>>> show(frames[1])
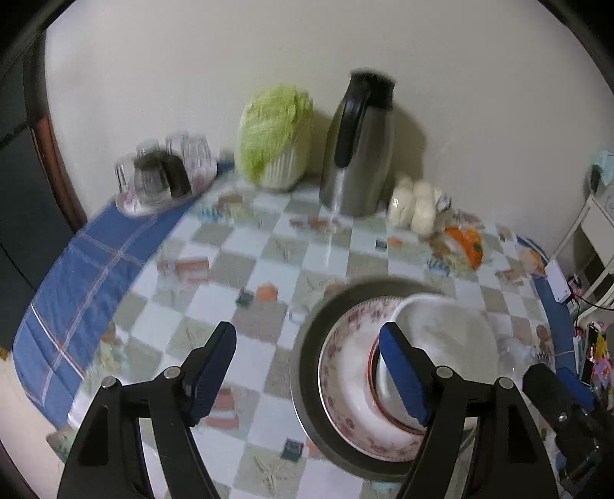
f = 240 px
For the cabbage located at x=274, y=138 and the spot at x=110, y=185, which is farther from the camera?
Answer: spot at x=110, y=185
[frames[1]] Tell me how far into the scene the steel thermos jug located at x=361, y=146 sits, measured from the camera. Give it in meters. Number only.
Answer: 0.352
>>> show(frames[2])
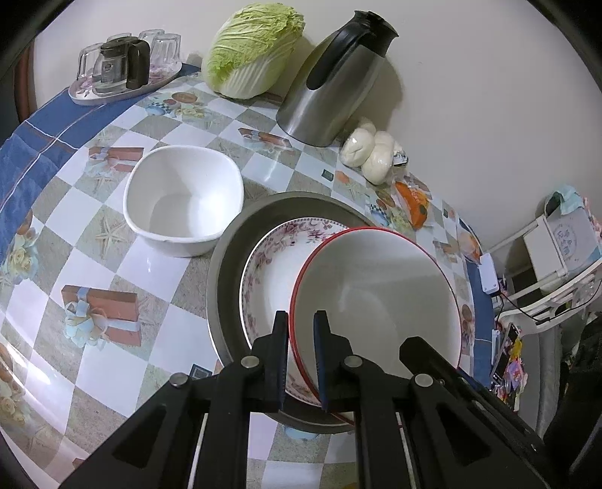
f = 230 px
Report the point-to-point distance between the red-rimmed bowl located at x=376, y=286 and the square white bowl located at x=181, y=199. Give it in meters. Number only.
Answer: 0.224
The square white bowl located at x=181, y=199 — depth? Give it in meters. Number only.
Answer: 0.235
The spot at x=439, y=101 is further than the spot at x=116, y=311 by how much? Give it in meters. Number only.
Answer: 0.191
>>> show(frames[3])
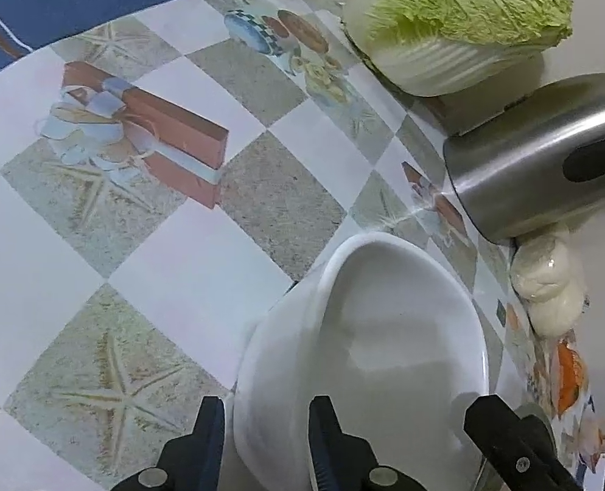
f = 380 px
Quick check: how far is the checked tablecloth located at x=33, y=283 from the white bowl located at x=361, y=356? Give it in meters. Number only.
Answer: 0.148
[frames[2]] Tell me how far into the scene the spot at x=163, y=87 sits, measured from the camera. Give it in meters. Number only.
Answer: 0.294
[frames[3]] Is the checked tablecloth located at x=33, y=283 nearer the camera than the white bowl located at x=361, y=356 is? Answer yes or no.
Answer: Yes.
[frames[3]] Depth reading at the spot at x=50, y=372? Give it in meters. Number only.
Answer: 0.100
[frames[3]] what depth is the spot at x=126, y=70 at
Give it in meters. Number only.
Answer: 0.163
